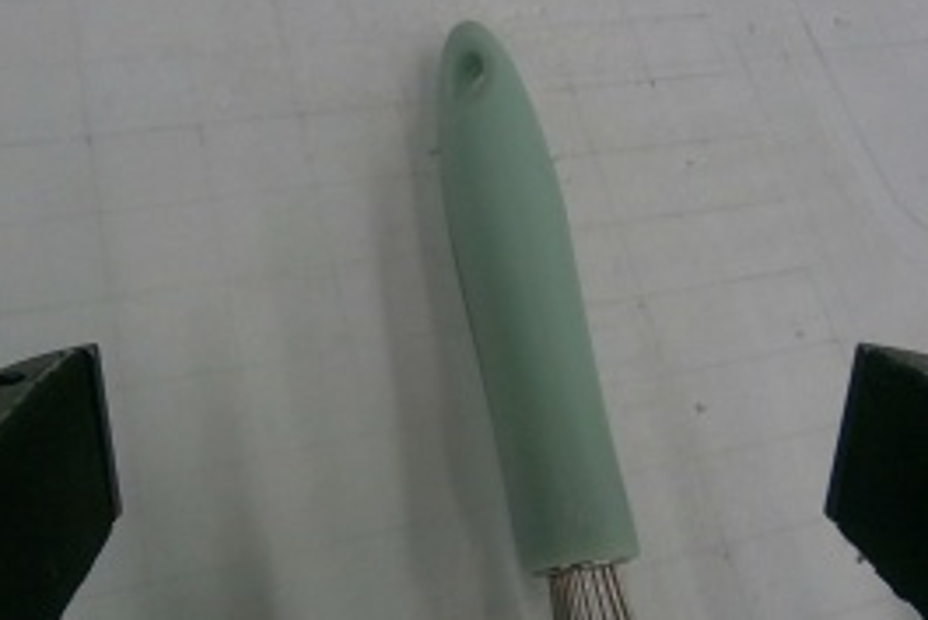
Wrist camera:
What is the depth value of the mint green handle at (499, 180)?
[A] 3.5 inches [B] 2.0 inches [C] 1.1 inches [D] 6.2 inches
[D]
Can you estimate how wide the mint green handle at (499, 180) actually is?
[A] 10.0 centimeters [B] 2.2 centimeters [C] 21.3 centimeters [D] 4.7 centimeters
[B]
